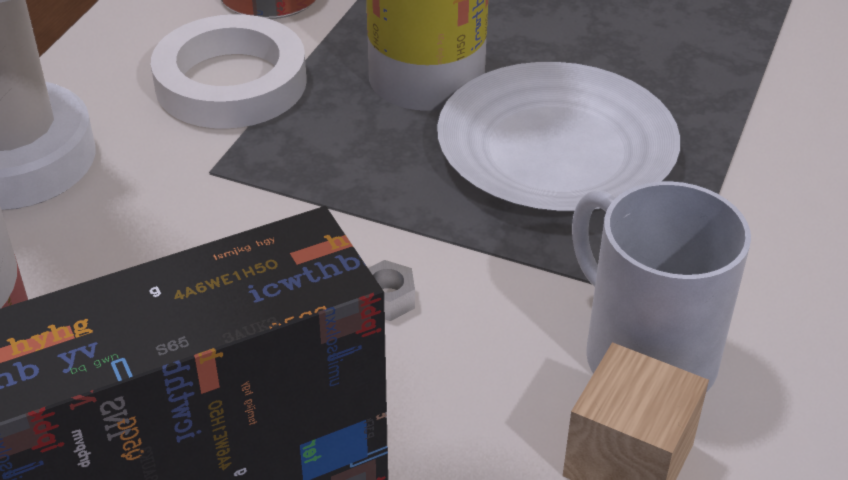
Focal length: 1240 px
Q1. Say how much deeper the point at 804,245 sits than the cube seen at 633,419. Reply in plain English.
A1. The point at 804,245 sits deeper in the scene than the cube seen at 633,419, by 17.7 centimetres.

Q2. Of the point at 668,401 and the plate seen at 557,134, is the latter farther from the camera?
A2. Yes.

Q3. Which is farther away in this picture, the point at 25,454 or the nut seen at 398,282? Reply in plain English.
A3. Ranking the point at 25,454 and the nut seen at 398,282 by depth, the farther comes out as the nut seen at 398,282.

